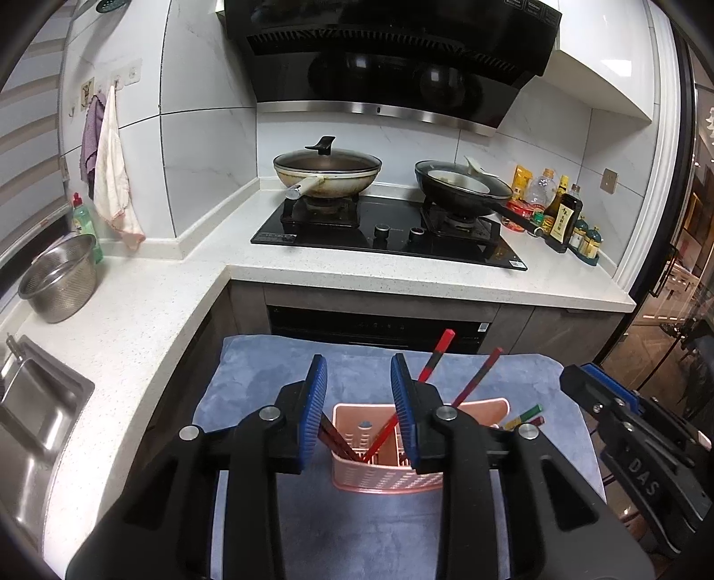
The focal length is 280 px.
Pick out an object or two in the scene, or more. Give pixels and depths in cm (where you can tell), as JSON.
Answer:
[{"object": "pink utensil basket", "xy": [383, 473], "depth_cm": 21.7}, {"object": "sink", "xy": [31, 415]}, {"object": "black band", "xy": [437, 357]}, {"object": "green-and-yellow stick", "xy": [526, 413]}, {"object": "blue cloth", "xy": [267, 370], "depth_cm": 42.8}]

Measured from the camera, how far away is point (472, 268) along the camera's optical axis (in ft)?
2.13

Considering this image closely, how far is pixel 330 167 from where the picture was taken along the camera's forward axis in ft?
2.21

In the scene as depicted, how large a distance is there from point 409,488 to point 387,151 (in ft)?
3.38

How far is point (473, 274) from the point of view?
2.052 feet

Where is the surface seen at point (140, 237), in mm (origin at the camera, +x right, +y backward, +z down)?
(-548, -522, -131)

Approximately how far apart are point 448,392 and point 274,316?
0.46m

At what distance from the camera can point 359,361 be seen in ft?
1.52

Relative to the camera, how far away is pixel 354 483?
264 millimetres

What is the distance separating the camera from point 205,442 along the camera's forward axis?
6.6cm

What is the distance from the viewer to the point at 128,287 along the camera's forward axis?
1.533ft

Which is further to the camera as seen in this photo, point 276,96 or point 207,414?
point 276,96

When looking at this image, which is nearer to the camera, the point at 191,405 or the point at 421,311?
the point at 191,405

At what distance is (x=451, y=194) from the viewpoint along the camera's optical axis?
0.69 meters

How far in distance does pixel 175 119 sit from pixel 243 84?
403 mm

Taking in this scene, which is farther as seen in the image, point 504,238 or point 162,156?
point 504,238

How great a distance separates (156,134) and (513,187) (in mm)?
1225

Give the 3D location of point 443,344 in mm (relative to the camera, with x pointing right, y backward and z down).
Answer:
(73, -222, 46)
